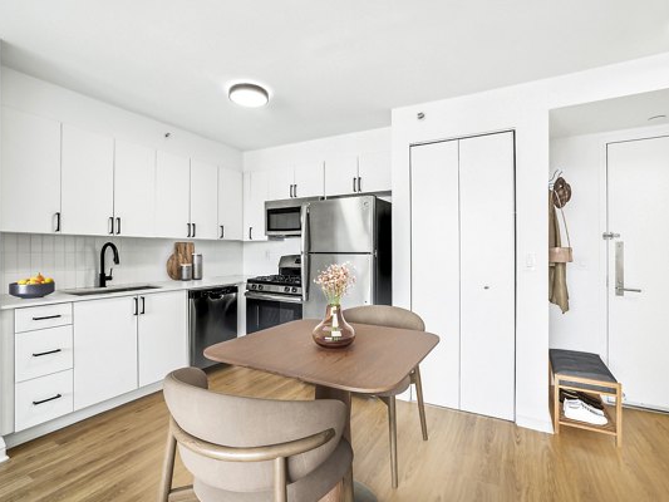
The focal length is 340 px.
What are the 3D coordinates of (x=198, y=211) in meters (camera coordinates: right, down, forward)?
(-1.50, -0.44, 3.73)

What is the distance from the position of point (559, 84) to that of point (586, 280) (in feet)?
5.41

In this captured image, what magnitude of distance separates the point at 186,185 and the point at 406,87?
94.6 inches

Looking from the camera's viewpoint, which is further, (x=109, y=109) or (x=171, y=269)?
(x=171, y=269)

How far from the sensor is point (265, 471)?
1.00m

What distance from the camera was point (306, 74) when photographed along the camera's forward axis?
2.42m

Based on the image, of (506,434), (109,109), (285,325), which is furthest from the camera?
(109,109)

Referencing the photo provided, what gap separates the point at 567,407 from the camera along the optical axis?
240 centimetres

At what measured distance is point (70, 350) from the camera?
2386mm

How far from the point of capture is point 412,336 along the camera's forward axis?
1.68 metres

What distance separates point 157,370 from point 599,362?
3.61 m

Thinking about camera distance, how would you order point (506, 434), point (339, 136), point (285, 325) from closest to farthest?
point (285, 325) < point (506, 434) < point (339, 136)

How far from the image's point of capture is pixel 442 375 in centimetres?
279

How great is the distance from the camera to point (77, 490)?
1781mm

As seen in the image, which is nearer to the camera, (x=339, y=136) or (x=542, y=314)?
(x=542, y=314)

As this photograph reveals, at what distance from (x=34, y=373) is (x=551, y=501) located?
124 inches

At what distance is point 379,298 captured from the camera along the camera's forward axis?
9.88ft

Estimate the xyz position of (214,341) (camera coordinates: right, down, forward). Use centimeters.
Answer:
(-125, 94, 349)

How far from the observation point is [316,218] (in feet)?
10.7

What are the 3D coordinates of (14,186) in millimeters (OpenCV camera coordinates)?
(-2213, -447, 2314)

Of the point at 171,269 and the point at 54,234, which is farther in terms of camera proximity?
the point at 171,269

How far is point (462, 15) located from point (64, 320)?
315 cm

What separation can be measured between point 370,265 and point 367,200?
576mm
